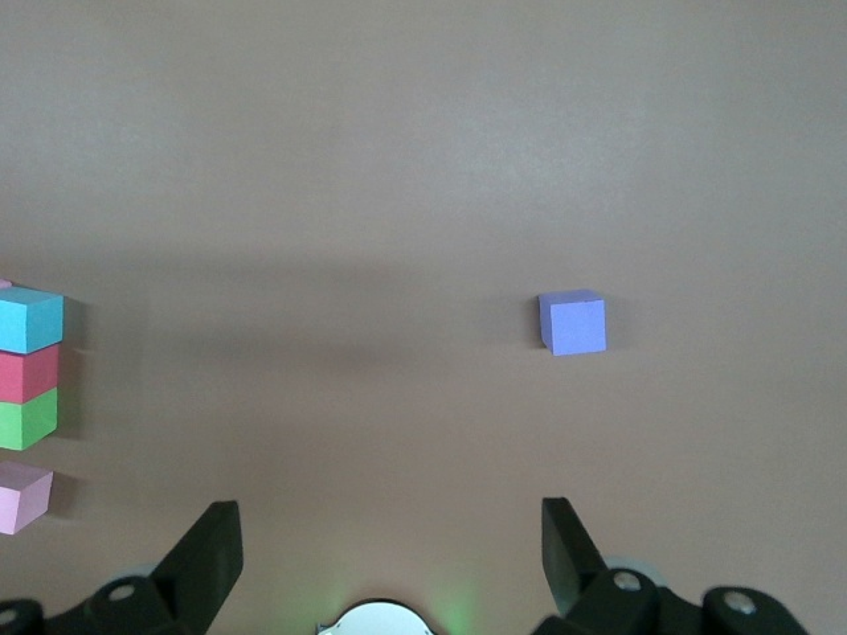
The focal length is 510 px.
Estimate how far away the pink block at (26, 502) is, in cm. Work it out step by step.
True size ≈ 7.3 cm
Endpoints: (26, 466), (26, 524)
Apparent size = 524 - 466 = 58 px
Depth = focal length * true size / apparent size = 510 * 7.3 / 58 = 64.2 cm
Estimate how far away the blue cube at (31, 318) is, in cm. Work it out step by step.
True size ≈ 7.4 cm
Endpoints: (31, 290), (31, 351)
Apparent size = 351 - 290 = 61 px
Depth = focal length * true size / apparent size = 510 * 7.4 / 61 = 61.9 cm
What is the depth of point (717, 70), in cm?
56.0
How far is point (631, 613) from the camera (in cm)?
9.5
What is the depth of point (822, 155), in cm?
57.8
